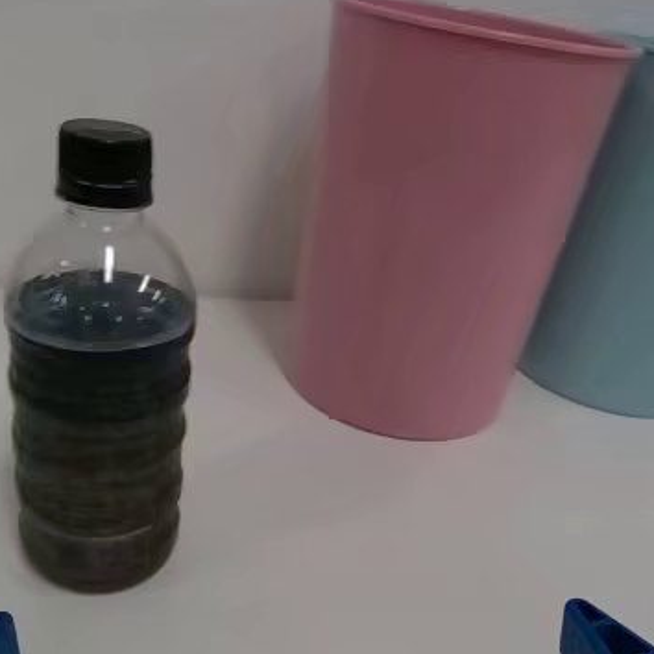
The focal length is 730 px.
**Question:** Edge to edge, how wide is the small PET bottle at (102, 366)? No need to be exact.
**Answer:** The real width of the small PET bottle at (102, 366) is roughly 64 mm.

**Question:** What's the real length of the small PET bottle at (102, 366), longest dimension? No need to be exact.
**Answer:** Measured end to end, the small PET bottle at (102, 366) is approximately 181 mm.

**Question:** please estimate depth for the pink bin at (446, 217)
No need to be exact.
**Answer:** The pink bin at (446, 217) lies at roughly 362 mm from the camera.

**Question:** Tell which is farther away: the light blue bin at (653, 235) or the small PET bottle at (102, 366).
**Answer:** Between the small PET bottle at (102, 366) and the light blue bin at (653, 235), the one that lies farther from the camera is the light blue bin.

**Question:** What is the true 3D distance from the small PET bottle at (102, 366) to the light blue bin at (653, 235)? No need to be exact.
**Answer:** The real-world distance between the small PET bottle at (102, 366) and the light blue bin at (653, 235) is approximately 350 mm.

